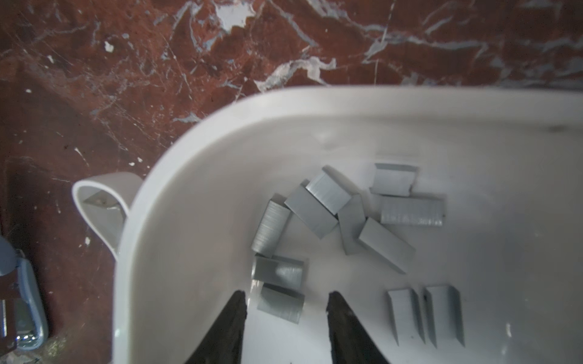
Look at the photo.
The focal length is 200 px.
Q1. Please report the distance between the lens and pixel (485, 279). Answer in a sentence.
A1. From the viewpoint of this photo, pixel (485, 279) is 97 mm away.

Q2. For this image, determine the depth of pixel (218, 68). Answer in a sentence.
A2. The z-distance from the camera to pixel (218, 68) is 113 mm.

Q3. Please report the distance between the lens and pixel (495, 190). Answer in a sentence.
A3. The estimated depth of pixel (495, 190) from the camera is 96 mm.

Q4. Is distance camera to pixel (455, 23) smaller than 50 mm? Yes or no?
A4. no

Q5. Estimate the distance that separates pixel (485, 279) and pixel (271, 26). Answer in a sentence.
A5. The distance of pixel (485, 279) from pixel (271, 26) is about 157 mm.

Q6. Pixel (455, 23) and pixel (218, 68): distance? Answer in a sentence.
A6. A string stretched from pixel (455, 23) to pixel (218, 68) would measure 118 mm.

